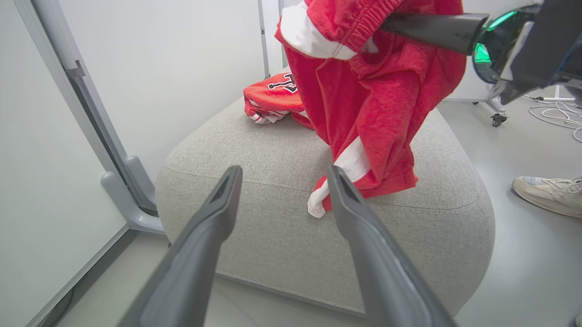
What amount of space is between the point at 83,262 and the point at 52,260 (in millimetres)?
73

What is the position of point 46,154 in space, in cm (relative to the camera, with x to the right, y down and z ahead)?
(-49.7, -0.2, 42.4)

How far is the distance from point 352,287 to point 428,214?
15.7 centimetres

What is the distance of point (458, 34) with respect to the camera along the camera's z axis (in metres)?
0.149

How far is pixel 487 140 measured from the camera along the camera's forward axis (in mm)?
986

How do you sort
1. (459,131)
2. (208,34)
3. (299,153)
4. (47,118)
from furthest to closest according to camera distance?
(459,131) → (208,34) → (47,118) → (299,153)

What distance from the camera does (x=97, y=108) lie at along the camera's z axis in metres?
0.517

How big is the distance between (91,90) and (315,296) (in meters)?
0.655

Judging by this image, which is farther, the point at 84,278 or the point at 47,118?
the point at 84,278

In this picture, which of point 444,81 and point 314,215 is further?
point 314,215

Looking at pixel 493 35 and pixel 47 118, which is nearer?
pixel 493 35

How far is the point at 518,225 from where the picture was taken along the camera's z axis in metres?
0.591

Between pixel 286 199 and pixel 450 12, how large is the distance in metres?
0.257

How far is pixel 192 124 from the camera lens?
84.3cm

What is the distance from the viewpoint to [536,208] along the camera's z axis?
0.636 m

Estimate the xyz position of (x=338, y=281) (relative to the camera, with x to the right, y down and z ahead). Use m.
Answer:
(0.071, 0.188, 0.326)

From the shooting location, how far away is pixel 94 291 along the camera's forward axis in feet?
1.734

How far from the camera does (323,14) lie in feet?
0.502

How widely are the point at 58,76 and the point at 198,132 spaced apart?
1.032ft

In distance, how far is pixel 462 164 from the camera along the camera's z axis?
306 millimetres

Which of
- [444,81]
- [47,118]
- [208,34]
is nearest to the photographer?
[444,81]

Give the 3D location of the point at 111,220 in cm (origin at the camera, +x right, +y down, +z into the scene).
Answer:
(-47.5, 17.1, 56.9)

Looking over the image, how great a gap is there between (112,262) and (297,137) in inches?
25.64
